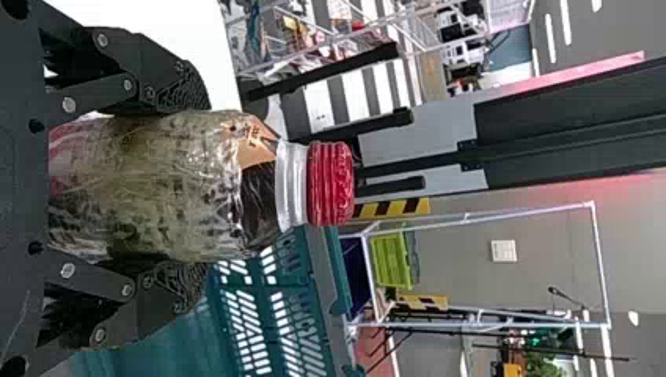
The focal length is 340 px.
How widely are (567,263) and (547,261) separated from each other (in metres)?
0.095

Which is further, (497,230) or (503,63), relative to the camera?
(503,63)

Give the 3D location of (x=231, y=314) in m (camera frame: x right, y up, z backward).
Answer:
(-0.168, -0.212, -0.562)

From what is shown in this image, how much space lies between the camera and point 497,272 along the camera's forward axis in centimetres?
198.7

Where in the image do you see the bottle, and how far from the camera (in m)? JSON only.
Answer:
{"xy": [181, 184], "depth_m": 0.137}

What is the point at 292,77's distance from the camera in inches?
69.03

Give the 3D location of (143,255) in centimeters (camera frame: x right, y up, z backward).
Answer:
(-8.3, -3.0, -14.8)

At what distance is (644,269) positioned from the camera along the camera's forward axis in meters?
1.674

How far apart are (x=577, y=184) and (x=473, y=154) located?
94.0 cm

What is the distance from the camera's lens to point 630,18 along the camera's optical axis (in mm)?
3746

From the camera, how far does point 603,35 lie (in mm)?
4352

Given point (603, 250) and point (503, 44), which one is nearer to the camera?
point (603, 250)

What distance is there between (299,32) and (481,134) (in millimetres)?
1010

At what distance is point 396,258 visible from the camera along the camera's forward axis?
191.8 cm

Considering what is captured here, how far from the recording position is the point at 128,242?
14.6 cm

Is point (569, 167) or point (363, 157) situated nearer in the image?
point (569, 167)

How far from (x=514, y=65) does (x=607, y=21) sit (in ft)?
10.056

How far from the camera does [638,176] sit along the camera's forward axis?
1.631 meters

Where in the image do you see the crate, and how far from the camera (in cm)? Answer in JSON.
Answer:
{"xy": [267, 314], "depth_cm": 51.2}
